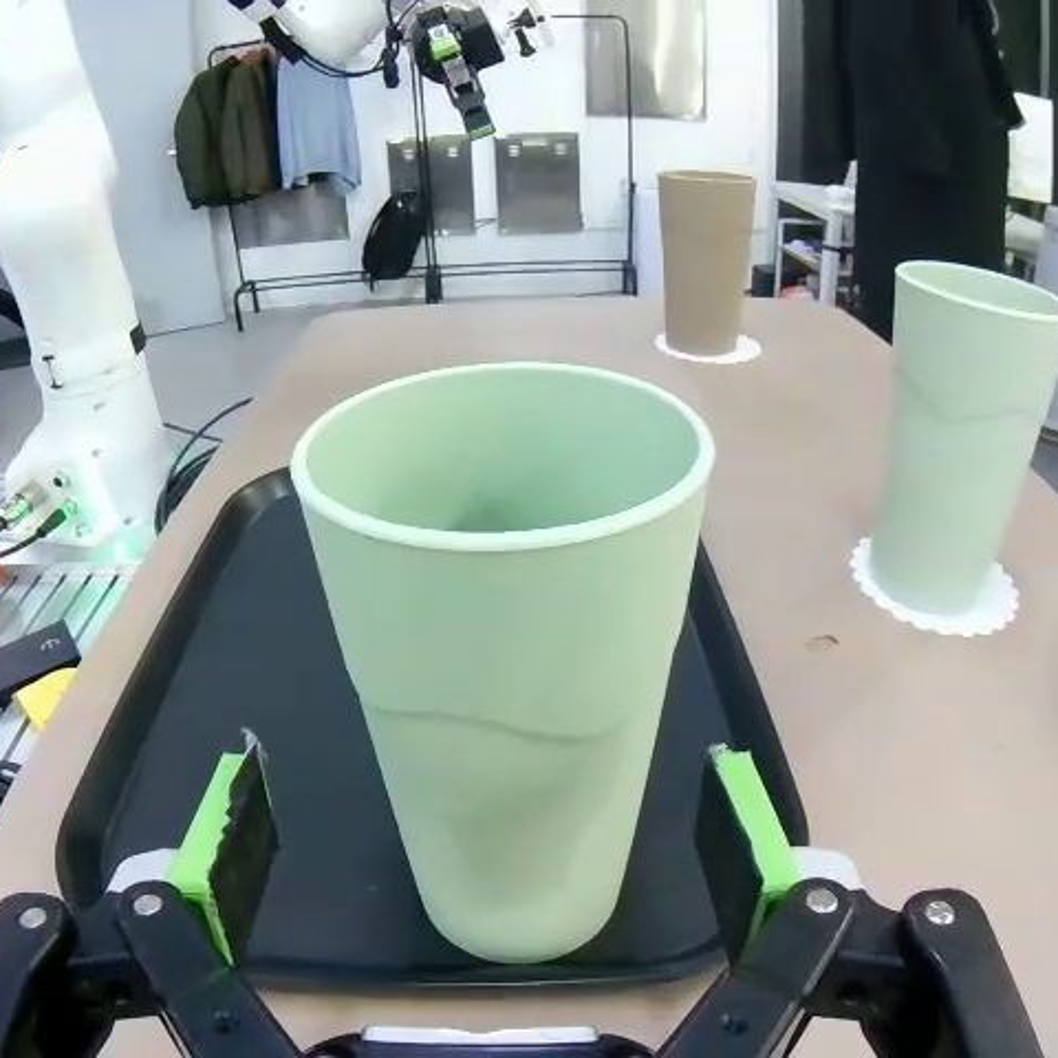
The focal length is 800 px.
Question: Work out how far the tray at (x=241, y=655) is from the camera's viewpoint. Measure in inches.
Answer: Around 14.0 inches.

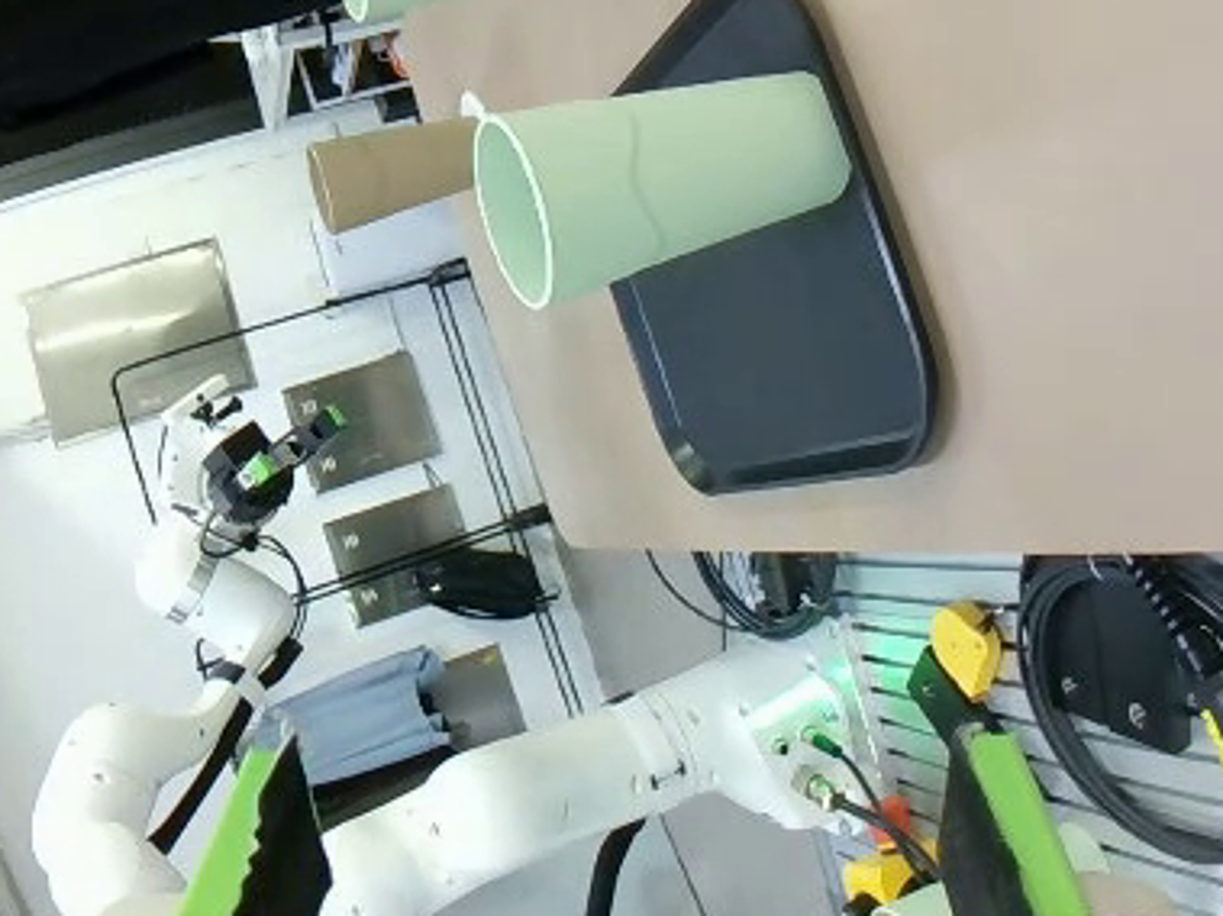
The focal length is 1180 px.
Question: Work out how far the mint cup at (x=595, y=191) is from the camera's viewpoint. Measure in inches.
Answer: Around 18.5 inches.

